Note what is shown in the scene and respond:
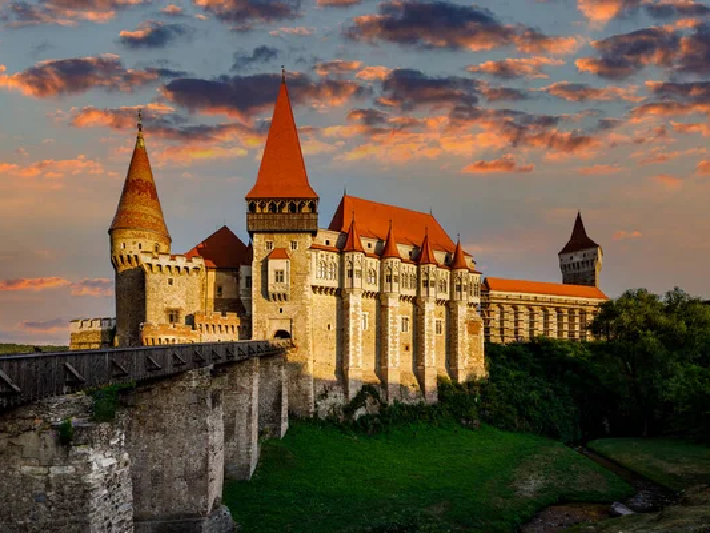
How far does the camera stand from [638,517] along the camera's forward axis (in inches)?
1213

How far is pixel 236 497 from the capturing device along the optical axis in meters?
31.0

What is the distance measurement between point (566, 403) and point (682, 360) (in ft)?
37.5

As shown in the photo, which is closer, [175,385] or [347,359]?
[175,385]

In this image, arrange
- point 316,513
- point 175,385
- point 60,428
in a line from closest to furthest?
point 60,428 < point 175,385 < point 316,513

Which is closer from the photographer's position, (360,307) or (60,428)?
(60,428)

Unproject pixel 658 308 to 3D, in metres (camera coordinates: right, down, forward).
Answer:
(29.08, 4.02, 64.89)

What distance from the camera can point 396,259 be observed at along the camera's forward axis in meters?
56.8

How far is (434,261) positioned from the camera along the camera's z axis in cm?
6091

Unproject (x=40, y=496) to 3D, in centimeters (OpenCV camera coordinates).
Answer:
(-657, 480, 1404)

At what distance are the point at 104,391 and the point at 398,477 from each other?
21.8 m

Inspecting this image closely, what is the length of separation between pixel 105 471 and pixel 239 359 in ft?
56.5

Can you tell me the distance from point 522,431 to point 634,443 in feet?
28.6

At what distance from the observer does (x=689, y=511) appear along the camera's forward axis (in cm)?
2855

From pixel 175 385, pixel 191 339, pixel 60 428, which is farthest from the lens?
pixel 191 339

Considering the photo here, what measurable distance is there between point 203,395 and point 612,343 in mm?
51402

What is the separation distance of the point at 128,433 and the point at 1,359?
12.2m

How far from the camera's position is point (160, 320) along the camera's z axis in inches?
1933

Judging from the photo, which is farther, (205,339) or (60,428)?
(205,339)

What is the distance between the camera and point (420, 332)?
5883cm

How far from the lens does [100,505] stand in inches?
575

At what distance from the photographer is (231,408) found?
3426 centimetres

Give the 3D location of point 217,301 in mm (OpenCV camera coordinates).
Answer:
(-10854, 2794, 53280)
